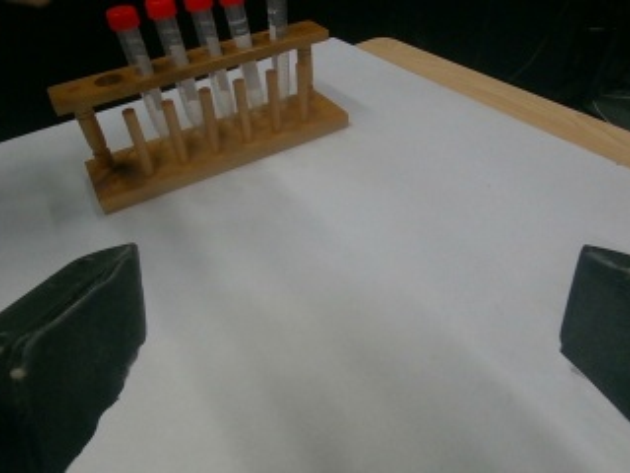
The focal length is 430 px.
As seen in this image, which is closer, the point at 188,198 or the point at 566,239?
the point at 566,239

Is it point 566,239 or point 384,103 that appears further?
point 384,103

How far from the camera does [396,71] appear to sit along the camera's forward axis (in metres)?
0.516

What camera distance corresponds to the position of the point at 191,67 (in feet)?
1.140

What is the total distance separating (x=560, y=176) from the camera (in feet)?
1.173

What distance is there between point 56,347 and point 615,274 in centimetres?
9.0

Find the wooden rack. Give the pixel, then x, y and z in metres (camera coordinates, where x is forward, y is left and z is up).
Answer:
(207, 138), at (0.377, 0.095, 0.086)

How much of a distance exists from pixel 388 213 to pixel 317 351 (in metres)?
0.132

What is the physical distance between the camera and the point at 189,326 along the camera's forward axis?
0.266m

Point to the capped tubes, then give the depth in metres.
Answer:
[203,38], 0.354 metres

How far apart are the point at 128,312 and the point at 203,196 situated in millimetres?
292

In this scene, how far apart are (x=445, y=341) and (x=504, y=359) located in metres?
0.033

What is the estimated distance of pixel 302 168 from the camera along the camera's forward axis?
0.382 m

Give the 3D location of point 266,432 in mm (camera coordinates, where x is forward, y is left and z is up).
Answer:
(218, 25, -100)

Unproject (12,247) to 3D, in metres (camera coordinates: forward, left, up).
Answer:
(0.322, 0.231, -0.008)

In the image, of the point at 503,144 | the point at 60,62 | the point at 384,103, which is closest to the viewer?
the point at 503,144

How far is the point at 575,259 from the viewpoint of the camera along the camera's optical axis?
29.3 centimetres

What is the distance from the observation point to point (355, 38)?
147.2 centimetres

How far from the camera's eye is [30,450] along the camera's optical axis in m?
0.057
